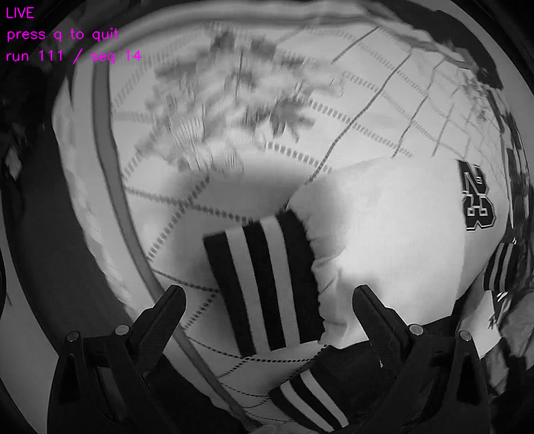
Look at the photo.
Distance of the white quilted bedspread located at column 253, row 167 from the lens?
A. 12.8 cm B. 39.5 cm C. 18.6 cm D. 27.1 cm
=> A. 12.8 cm
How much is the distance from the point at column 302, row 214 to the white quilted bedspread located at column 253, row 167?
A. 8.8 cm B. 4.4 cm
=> B. 4.4 cm
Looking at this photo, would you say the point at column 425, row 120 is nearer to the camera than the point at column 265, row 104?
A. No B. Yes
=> A. No
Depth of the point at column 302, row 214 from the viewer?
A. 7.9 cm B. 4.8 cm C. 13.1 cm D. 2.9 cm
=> C. 13.1 cm
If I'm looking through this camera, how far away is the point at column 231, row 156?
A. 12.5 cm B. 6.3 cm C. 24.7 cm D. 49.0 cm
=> A. 12.5 cm
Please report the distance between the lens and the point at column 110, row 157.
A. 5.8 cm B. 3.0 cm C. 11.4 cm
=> C. 11.4 cm
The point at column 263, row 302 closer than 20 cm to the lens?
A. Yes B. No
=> A. Yes
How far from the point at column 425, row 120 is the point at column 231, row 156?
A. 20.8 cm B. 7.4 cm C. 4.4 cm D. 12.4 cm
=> A. 20.8 cm
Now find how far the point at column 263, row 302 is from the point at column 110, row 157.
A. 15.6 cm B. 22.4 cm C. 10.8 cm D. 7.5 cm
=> A. 15.6 cm
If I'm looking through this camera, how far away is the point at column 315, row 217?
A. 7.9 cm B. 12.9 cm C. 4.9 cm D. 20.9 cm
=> B. 12.9 cm
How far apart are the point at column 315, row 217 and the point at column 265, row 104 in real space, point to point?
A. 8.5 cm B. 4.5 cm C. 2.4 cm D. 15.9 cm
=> A. 8.5 cm
